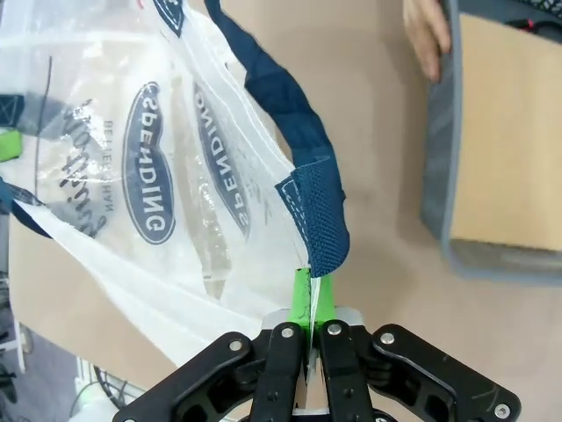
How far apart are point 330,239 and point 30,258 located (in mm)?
598

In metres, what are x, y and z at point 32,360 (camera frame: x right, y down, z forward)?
(-1.854, 1.071, 1.680)

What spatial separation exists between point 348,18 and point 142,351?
0.542m

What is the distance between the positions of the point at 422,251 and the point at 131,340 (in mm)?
412

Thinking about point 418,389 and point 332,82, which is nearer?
point 418,389

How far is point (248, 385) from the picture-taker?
98 mm

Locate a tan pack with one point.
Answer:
(507, 131)

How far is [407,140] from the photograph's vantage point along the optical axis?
13.26 inches

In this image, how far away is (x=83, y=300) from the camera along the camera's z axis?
16.94 inches

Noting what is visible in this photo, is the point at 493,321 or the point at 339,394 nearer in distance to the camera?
the point at 339,394

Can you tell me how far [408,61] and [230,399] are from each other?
0.390 metres

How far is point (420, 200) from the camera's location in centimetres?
32.9

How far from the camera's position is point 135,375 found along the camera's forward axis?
410 mm

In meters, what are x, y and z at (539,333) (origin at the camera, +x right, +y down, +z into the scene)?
(0.329, 0.148, 0.291)

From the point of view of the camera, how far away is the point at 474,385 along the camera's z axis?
69 millimetres

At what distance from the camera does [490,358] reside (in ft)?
1.001

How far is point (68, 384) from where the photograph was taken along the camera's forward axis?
5.177ft
